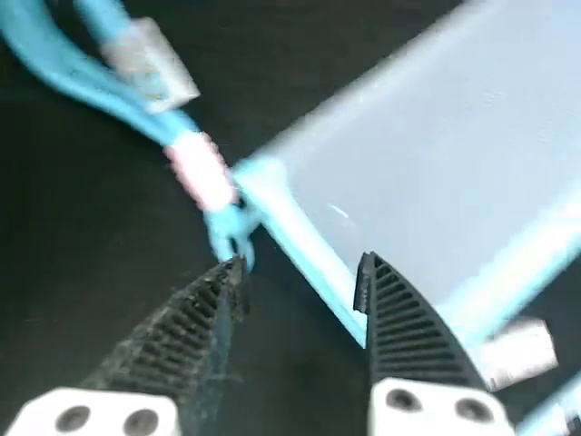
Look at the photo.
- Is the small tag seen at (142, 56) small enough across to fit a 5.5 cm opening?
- Yes
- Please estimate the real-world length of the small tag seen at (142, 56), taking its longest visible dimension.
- About 3.8 cm
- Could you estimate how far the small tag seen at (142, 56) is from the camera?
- About 18.3 cm
